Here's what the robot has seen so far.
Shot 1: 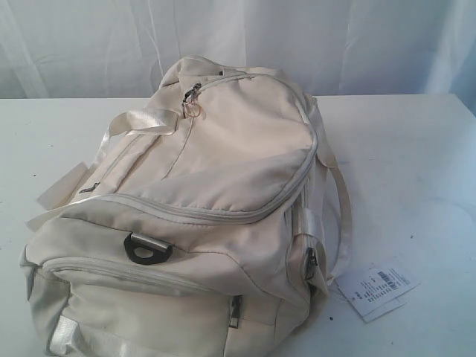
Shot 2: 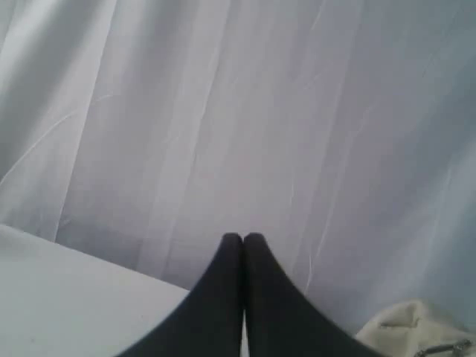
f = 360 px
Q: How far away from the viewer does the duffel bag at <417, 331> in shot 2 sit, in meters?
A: 0.502 metres
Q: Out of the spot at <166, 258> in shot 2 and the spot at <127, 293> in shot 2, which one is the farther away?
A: The spot at <166, 258> in shot 2
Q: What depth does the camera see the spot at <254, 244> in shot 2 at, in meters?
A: 0.106 metres
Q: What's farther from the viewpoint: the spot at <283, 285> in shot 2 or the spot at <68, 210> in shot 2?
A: The spot at <68, 210> in shot 2
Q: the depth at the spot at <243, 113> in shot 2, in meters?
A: 0.759 metres
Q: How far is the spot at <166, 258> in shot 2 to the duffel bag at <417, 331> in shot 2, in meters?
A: 0.486 metres
